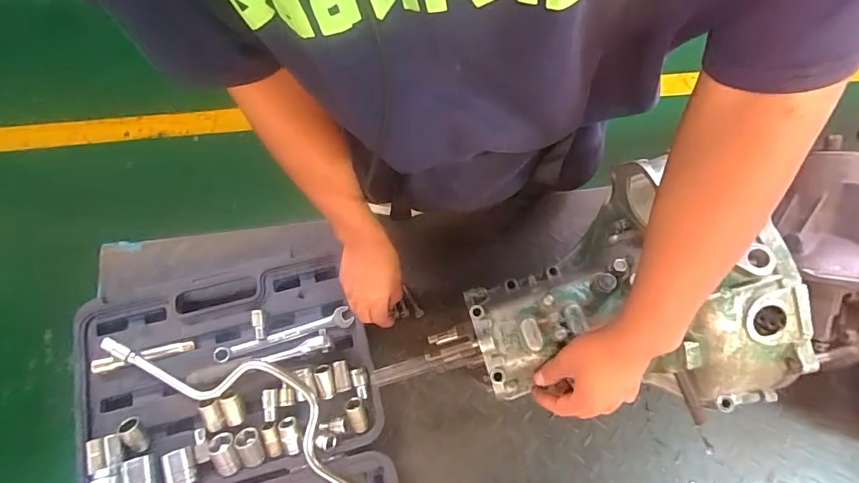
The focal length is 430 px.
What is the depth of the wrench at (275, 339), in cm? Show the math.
Edge pixels: (212, 355), (354, 315)
Real size across the line of sight ≈ 20.4 cm
Size in the image = sqrt((354 - 212)^2 + (355 - 315)^2) = 148 px
Distance = focal length * real size / size in the image = 430 * 20.4 / 148 = 59.3 cm
